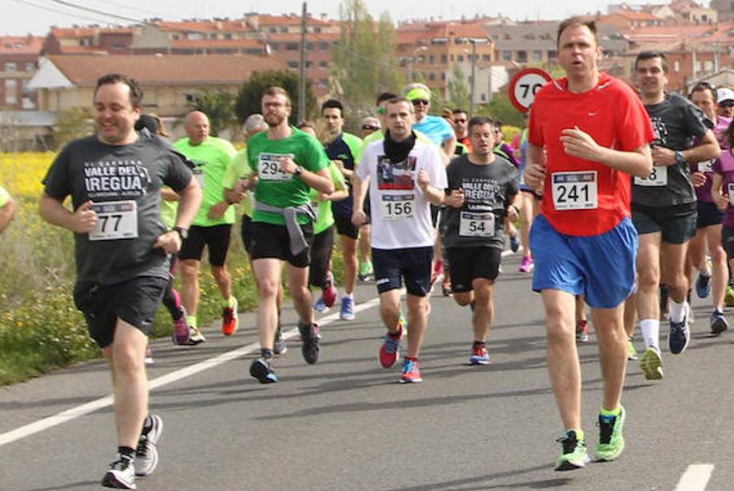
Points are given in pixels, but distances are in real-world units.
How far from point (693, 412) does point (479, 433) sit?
1339 mm

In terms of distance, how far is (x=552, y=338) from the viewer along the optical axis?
793cm

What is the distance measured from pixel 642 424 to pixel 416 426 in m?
1.21

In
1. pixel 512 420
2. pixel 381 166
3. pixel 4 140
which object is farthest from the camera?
pixel 4 140

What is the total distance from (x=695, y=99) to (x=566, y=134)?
6772mm

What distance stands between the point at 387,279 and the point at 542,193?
10.5ft

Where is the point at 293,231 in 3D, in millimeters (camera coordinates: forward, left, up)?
(11505, 486, 92)

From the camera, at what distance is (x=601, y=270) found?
8025 mm

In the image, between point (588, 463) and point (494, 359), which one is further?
point (494, 359)

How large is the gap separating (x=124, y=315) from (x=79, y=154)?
0.79m

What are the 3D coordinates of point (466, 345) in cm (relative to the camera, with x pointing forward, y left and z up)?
(1319, -76, -76)

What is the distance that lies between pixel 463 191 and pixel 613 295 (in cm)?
382

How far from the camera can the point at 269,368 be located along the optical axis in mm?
11047

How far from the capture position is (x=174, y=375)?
1180 cm

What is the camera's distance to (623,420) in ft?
28.5

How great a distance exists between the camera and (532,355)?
12422mm

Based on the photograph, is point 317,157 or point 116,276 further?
point 317,157

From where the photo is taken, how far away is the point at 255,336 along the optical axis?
1408 cm

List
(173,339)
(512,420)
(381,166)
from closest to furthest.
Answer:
(512,420) < (381,166) < (173,339)

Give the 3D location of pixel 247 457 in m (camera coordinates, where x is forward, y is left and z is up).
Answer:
(8.60, 0.59, -1.05)

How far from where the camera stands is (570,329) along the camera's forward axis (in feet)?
26.1

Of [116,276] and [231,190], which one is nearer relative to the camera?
[116,276]

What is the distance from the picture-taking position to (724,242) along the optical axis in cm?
1358
